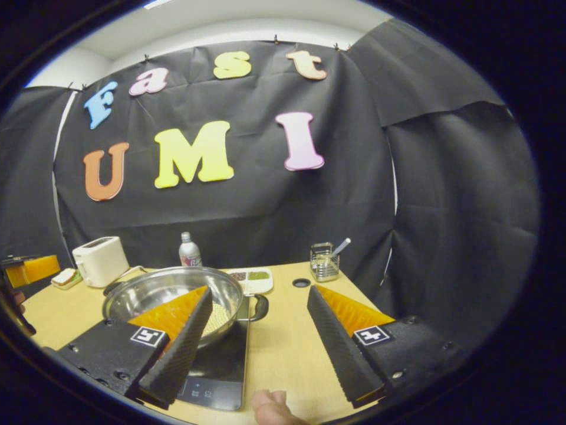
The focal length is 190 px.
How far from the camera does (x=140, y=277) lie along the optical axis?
31.6cm

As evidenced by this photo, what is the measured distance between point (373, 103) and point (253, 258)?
105.9 cm

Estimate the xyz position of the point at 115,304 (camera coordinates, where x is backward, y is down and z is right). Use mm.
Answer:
(-211, 204, -314)

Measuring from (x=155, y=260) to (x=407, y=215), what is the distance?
1.161 metres

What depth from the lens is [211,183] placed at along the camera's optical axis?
748 mm

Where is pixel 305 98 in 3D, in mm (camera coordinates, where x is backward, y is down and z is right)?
(-752, -618, 128)

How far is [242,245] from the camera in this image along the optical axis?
77.2 centimetres

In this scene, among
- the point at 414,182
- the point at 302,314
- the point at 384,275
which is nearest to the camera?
the point at 302,314

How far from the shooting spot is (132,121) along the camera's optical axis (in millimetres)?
618

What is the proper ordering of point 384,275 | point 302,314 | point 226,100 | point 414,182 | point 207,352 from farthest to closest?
1. point 384,275
2. point 226,100
3. point 414,182
4. point 302,314
5. point 207,352

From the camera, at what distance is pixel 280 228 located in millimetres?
782

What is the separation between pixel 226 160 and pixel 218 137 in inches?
5.19

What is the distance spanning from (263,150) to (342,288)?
0.653 meters

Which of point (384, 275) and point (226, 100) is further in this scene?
point (384, 275)

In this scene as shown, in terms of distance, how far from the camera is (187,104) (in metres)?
0.701

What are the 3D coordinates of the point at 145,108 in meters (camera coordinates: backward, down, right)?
(-0.637, -0.625, -0.678)

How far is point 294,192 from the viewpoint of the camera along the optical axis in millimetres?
774

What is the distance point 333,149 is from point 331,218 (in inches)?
13.54

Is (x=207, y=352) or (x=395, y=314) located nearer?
(x=207, y=352)

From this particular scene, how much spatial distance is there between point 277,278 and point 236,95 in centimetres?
91.2

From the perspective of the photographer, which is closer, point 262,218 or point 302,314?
point 302,314

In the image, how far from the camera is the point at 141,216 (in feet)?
2.244

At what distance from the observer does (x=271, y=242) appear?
784mm
